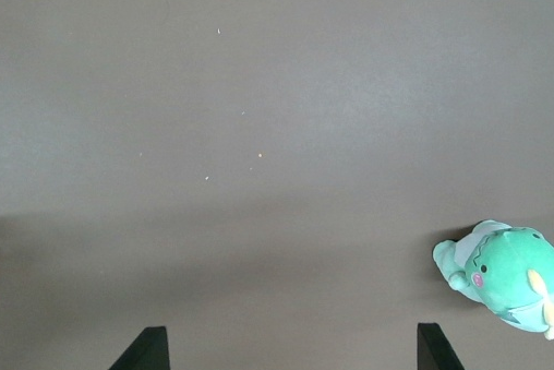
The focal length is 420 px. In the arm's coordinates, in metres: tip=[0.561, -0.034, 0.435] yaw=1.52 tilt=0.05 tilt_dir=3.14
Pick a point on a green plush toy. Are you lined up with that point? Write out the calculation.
Green plush toy: pixel (504, 266)
Spot straight below the gripper: (311, 199)
Gap right in the picture ~ 0.202 m
Gap up in the picture ~ -0.054 m
Picture right, in the arm's axes = (cos(yaw), sin(yaw)) = (cos(1.52), sin(1.52)) = (0.051, 0.999)
Picture up, in the arm's axes = (-sin(yaw), cos(yaw)) = (-0.999, 0.051)
Move = gap right * picture right + gap up * picture up = 0.202 * (0.051, 0.999) + (-0.054) * (-0.999, 0.051) = (0.064, 0.199) m
Target = tip + move = (0.561, -0.034) + (0.064, 0.199) = (0.625, 0.165) m
Length of the move = sqrt(0.064**2 + 0.199**2) = 0.209 m
Lined up (within 0.02 m)? 0.209 >= 0.02, so no
